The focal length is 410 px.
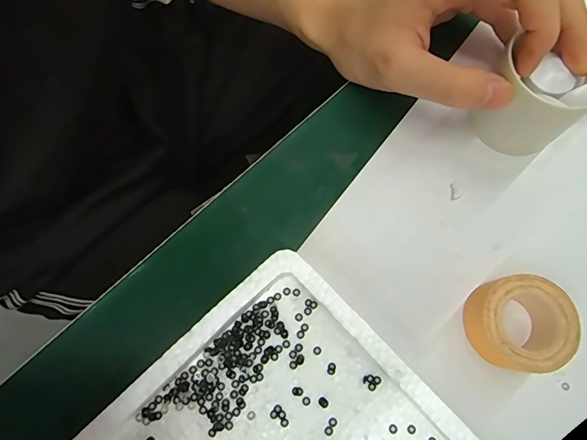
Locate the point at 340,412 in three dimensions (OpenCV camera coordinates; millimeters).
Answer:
(22, 89, 186)

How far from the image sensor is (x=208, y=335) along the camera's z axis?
0.188 meters

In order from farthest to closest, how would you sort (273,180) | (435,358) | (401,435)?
1. (273,180)
2. (435,358)
3. (401,435)

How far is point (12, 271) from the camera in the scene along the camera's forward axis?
374 mm

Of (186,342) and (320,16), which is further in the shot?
(320,16)

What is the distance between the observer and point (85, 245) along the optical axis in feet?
1.303

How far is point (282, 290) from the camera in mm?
203

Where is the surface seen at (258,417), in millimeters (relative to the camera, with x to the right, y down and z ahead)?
(-16, 91, 187)

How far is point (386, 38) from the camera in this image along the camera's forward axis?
0.703ft

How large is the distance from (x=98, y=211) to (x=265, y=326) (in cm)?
27.4

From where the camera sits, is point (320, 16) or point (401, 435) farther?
point (320, 16)

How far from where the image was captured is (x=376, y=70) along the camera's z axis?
22.1 cm

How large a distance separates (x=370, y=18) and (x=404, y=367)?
0.183m

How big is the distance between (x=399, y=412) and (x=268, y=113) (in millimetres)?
307

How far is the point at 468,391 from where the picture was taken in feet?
0.675

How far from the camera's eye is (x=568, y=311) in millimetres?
188

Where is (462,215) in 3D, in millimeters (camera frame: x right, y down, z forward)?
(97, -2, 230)

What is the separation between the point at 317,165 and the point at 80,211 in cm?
26.3

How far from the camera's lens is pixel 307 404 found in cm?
18.7

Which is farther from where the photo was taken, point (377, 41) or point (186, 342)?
point (377, 41)

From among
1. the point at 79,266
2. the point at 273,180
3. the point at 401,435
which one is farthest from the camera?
the point at 79,266

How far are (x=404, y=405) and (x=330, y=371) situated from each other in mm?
37

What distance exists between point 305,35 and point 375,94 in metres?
0.060
